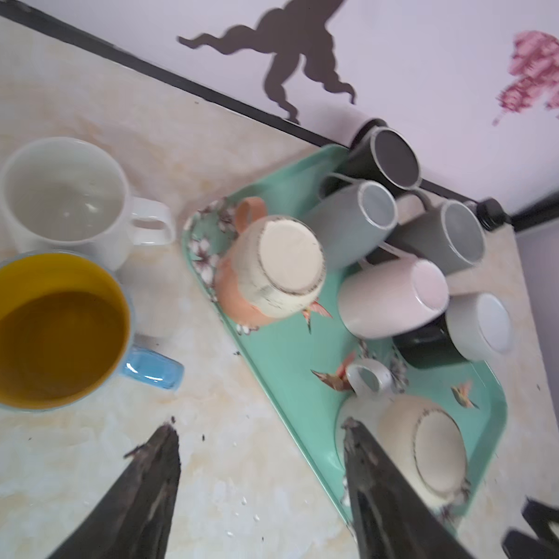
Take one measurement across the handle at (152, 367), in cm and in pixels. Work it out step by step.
True span ≈ 4.0 cm
Edge pixels: (126, 359), (182, 378)
Span in pixels = √((182 − 126)² + (378 − 359)²) = 59 px
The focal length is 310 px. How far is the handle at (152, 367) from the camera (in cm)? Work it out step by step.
Depth = focal length × true span ÷ span in pixels = 310 × 4.0 ÷ 59 = 21.0 cm
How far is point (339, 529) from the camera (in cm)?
32.1
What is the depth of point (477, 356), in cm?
34.7
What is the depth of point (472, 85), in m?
0.44
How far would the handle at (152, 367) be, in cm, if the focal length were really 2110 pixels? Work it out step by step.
Depth = focal length × true span ÷ span in pixels = 2110 × 4.0 ÷ 59 = 143.1 cm
